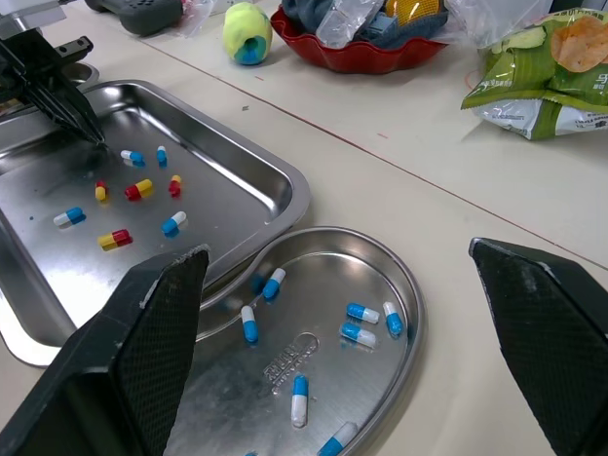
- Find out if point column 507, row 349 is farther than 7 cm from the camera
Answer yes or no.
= yes
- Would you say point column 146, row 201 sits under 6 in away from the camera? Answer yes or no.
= no
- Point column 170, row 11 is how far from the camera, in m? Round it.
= 0.56
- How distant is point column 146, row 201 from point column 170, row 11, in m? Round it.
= 0.40
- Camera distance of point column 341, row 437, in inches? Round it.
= 7
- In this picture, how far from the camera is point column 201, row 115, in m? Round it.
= 0.36
